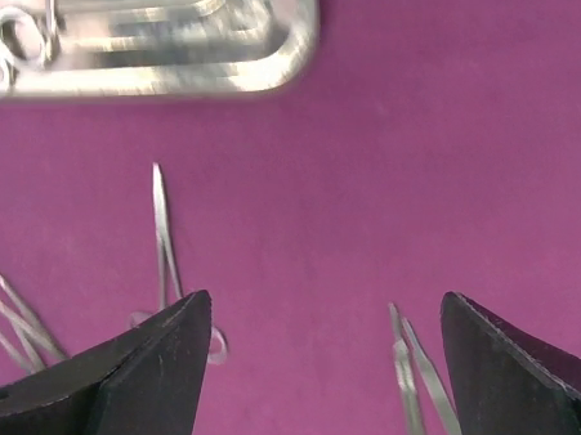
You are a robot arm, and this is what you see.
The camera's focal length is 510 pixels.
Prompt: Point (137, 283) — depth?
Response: 13.1 inches

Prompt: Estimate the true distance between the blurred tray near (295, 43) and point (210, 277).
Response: 5.9 inches

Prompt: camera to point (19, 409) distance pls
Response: 2.6 inches

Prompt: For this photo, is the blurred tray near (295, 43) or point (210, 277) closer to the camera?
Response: The blurred tray near (295, 43)

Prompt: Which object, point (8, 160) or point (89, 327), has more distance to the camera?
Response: Point (89, 327)

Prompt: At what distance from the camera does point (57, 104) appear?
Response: 11.1 inches

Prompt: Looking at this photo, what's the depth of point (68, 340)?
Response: 15.0 inches

